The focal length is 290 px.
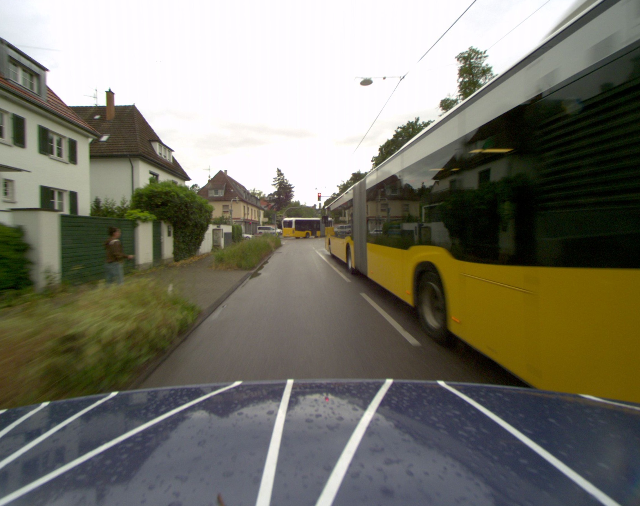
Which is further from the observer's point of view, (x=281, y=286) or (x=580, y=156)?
(x=281, y=286)

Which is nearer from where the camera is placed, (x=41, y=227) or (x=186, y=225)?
(x=41, y=227)

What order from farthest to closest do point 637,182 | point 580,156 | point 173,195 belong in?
point 173,195 > point 580,156 > point 637,182

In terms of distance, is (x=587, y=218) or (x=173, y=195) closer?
(x=587, y=218)

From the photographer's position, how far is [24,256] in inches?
217

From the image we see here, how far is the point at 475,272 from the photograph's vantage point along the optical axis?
297cm

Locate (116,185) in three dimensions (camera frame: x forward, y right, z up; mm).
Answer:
(20159, -15279, 5016)

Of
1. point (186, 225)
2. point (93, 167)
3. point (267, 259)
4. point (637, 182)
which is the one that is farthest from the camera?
point (93, 167)

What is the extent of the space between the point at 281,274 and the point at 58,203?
12.9m

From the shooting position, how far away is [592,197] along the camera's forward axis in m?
1.95

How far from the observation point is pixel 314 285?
28.2 ft

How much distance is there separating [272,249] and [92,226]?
43.7ft

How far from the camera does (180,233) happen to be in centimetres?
1272

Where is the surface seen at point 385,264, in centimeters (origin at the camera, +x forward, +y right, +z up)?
(572, 121, -20)

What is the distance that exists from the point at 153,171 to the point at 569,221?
2624 cm

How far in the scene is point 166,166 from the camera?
24.1 m

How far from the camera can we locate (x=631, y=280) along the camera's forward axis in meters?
1.62

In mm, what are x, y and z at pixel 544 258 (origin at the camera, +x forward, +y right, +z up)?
(2156, 1497, -27)

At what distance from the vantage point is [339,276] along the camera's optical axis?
401 inches

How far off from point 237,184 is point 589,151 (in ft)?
203

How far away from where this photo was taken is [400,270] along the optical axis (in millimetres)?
4899

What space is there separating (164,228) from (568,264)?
41.5 feet

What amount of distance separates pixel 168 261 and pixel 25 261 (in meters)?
6.72
